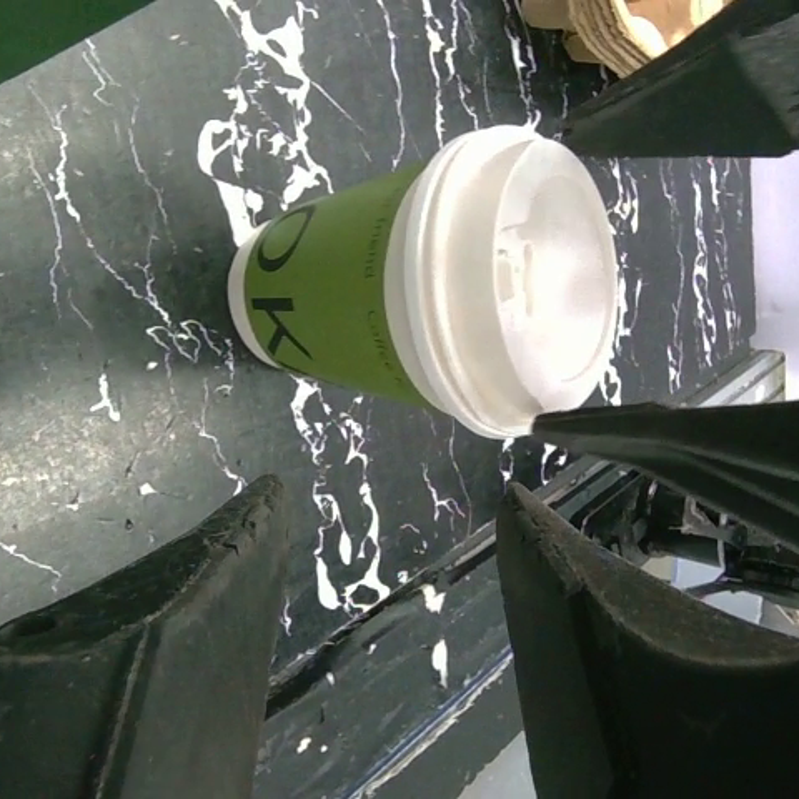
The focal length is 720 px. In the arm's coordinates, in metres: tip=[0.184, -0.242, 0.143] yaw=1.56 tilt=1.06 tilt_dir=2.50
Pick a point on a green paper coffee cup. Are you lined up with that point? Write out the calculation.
Green paper coffee cup: pixel (426, 287)
Going straight down, the gripper lands at: (108, 434)
Error right in the picture ≈ 0.030 m
Error up in the picture ≈ 0.044 m
Picture right, in the arm's axes = (cos(yaw), sin(yaw)) = (cos(1.56), sin(1.56)) = (0.011, 1.000)
Picture up, in the arm's axes = (-sin(yaw), cos(yaw)) = (-1.000, 0.011)
Move = error right * picture right + error up * picture up = 0.030 * (0.011, 1.000) + 0.044 * (-1.000, 0.011) = (-0.044, 0.030) m
Target = tip + move = (0.184, -0.242) + (-0.044, 0.030) = (0.140, -0.212) m
Length of the move = sqrt((-0.044)^2 + 0.030^2) = 0.053 m
Lined up (within 0.02 m)? 0.053 >= 0.02, so no
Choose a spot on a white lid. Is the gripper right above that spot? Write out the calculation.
White lid: pixel (515, 287)
Going straight down, the gripper lands at: (108, 434)
Error right in the picture ≈ 0.047 m
Error up in the picture ≈ 0.046 m
Picture right, in the arm's axes = (cos(yaw), sin(yaw)) = (cos(1.56), sin(1.56)) = (0.011, 1.000)
Picture up, in the arm's axes = (-sin(yaw), cos(yaw)) = (-1.000, 0.011)
Move = error right * picture right + error up * picture up = 0.047 * (0.011, 1.000) + 0.046 * (-1.000, 0.011) = (-0.045, 0.048) m
Target = tip + move = (0.184, -0.242) + (-0.045, 0.048) = (0.139, -0.194) m
Length of the move = sqrt((-0.045)^2 + 0.048^2) = 0.066 m
Lined up (within 0.02 m)? 0.066 >= 0.02, so no
